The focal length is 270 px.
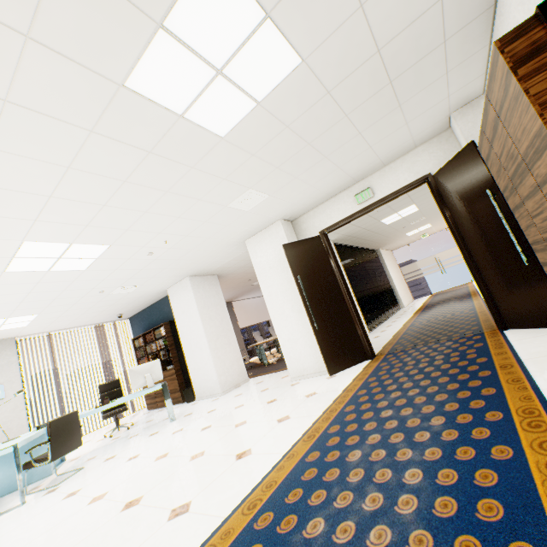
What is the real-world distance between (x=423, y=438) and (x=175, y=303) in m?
6.50

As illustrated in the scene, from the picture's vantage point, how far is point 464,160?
3615 millimetres

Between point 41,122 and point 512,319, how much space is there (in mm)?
5443

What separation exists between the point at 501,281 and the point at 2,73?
17.2ft

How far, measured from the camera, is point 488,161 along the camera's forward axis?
9.43 feet

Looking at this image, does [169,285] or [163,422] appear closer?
[163,422]

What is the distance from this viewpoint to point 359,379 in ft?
12.6

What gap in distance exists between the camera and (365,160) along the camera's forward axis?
165 inches

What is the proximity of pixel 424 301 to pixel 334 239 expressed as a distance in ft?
21.8

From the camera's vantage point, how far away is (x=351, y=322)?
4.96m

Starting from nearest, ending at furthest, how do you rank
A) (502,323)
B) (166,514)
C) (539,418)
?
(539,418) → (166,514) → (502,323)

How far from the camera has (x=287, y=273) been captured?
5297 mm

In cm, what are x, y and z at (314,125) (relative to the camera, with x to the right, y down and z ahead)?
(45, -164, 302)

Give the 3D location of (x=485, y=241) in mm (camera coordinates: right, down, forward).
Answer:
(2861, -432, 3684)

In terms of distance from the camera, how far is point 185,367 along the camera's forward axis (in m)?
7.57

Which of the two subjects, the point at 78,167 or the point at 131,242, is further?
the point at 131,242

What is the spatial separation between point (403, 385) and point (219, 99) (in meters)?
3.39

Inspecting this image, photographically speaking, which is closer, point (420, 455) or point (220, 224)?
point (420, 455)

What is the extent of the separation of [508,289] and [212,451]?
4210 mm

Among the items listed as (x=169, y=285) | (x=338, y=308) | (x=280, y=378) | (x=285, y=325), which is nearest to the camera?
(x=338, y=308)

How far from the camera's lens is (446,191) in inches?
159

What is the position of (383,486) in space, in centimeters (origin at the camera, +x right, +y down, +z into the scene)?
(64, 124, 159)

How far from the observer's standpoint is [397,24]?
219cm
